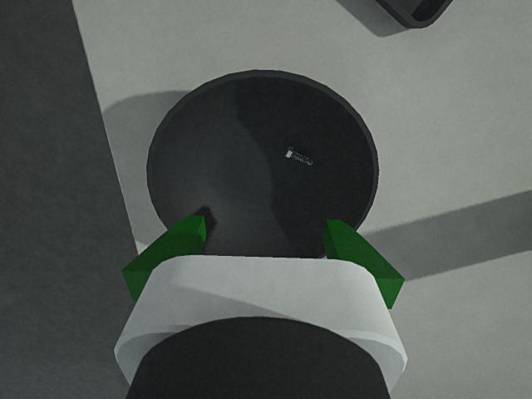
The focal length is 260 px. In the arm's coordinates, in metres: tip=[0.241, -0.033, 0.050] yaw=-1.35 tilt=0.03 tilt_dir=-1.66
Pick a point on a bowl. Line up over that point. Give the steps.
Bowl: at (249, 168)
Where the gripper would land: (263, 175)
Offset right in the image ≈ -0.011 m
Offset up in the image ≈ 0.006 m
Image right, in the arm's axes = (cos(yaw), sin(yaw)) = (cos(-1.35), sin(-1.35)) = (0.219, -0.976)
Image up, in the arm's axes = (-sin(yaw), cos(yaw)) = (0.976, 0.219)
Move = offset right * image right + offset up * image up = -0.011 * (0.219, -0.976) + 0.006 * (0.976, 0.219) = (0.003, 0.012) m
Goal = tip + move = (0.241, -0.033) + (0.003, 0.012) = (0.244, -0.021) m
Distance to move = sqrt(0.003^2 + 0.012^2) = 0.012 m
Lined up before the move (within 0.02 m)? 0.012 < 0.02, so yes
